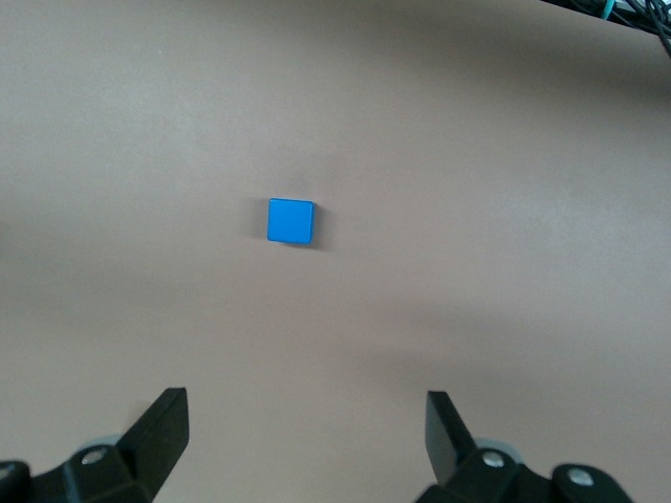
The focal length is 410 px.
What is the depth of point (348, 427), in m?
0.549
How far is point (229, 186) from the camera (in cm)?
51.0
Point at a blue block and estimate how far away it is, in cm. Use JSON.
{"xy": [289, 217], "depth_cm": 46.4}
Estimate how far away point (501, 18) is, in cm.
48.9
